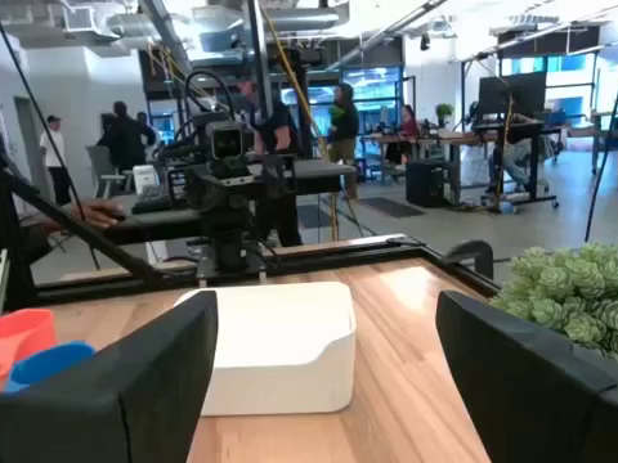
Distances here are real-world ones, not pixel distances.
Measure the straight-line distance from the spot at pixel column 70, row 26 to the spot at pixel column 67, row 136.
around 1.15m
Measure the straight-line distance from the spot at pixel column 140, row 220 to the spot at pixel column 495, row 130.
around 4.10m
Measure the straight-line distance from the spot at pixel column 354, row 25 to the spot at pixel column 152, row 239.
around 4.81m
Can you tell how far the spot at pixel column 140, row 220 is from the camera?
around 1.05m
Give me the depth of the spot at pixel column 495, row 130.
around 4.28m
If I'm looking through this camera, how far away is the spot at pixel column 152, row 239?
around 1.05m
